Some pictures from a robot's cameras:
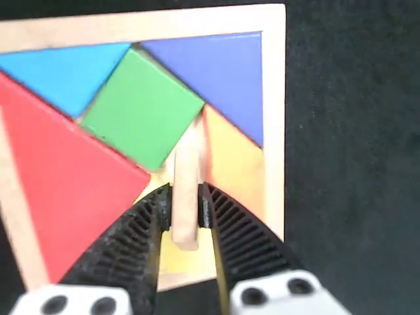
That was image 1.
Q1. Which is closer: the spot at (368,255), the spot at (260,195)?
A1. the spot at (260,195)

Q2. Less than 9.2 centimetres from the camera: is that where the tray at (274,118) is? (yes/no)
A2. no

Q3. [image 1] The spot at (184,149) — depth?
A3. 12.8 centimetres

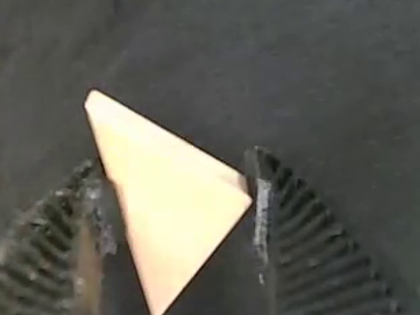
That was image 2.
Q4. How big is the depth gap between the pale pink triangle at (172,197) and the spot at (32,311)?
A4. 4.3 centimetres

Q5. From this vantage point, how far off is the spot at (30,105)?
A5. 13.4 centimetres

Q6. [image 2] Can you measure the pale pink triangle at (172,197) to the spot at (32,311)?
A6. 4.8 centimetres

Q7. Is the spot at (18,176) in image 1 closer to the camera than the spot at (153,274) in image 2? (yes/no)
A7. yes

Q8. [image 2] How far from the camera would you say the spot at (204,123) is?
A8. 14.8 centimetres

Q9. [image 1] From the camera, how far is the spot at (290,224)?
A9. 16.7 centimetres

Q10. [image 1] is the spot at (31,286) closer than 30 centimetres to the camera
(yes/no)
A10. yes

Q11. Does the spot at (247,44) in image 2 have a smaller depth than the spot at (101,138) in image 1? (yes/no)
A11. no

